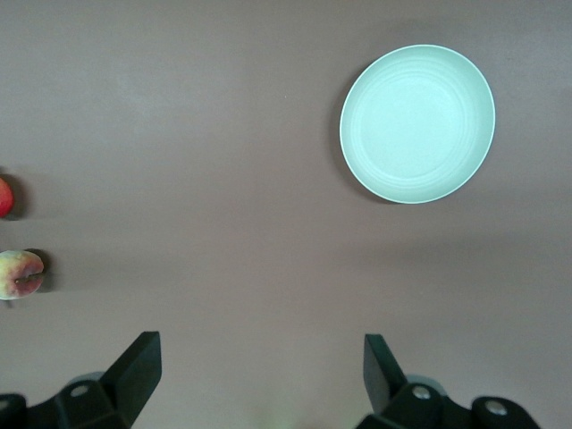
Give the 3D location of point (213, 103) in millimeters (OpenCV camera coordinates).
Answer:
(-114, -171, 523)

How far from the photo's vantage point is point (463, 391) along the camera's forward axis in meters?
0.621

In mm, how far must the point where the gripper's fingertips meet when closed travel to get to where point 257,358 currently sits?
501

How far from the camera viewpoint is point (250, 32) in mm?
498

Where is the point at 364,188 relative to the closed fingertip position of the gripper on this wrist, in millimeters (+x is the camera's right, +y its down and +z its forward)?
(130, -103, 380)

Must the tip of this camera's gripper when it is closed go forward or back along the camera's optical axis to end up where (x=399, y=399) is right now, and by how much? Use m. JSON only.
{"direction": "back", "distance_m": 0.061}

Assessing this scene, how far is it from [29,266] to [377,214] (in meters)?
0.570

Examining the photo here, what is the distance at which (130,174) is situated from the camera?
0.552 m

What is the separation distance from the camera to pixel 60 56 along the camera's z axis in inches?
20.23

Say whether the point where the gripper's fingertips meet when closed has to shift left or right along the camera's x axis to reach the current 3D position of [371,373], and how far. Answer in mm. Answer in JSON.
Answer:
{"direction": "right", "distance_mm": 43}

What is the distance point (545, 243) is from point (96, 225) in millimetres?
736

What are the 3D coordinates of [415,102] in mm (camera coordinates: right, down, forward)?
(186, -167, 505)

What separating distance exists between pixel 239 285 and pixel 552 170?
20.78 inches

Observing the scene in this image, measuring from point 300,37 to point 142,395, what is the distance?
19.51 inches

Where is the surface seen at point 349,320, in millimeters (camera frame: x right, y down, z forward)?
(105, 181, 597)

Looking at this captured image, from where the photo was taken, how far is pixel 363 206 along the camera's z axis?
0.551 meters

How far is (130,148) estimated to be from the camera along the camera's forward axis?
1.781 feet

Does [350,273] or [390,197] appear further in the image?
[350,273]

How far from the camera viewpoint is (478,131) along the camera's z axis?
501 mm

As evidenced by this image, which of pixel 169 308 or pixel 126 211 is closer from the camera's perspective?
pixel 126 211

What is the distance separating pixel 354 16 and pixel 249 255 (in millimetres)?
393

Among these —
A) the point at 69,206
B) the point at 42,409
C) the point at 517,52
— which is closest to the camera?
the point at 42,409

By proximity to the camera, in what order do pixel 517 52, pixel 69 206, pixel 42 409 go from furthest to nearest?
pixel 69 206
pixel 517 52
pixel 42 409

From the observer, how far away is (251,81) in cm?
51.3

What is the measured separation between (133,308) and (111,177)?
233 mm

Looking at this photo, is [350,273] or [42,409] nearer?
[42,409]

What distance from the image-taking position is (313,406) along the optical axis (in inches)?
25.22
